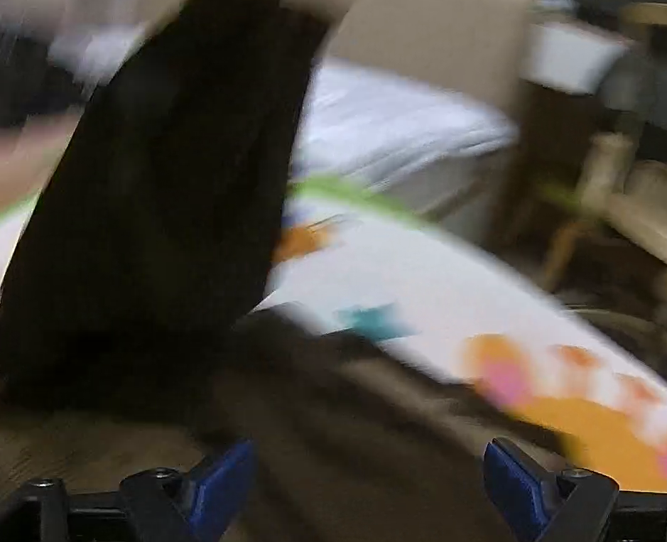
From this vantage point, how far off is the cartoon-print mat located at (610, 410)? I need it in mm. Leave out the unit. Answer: 282
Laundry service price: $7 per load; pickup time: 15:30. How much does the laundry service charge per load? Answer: $7 per load
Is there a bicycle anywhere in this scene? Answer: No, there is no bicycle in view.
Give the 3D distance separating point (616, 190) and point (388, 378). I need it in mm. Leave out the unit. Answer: 1031
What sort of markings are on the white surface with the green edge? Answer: Colourful cartoon-like shapes
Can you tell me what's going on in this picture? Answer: A blurry view past two blue-tipped gripper fingers shows dark brown cloth over a white, green-edged surface with colourful printed shapes, with a pale bed-like object and wooden furniture behind.
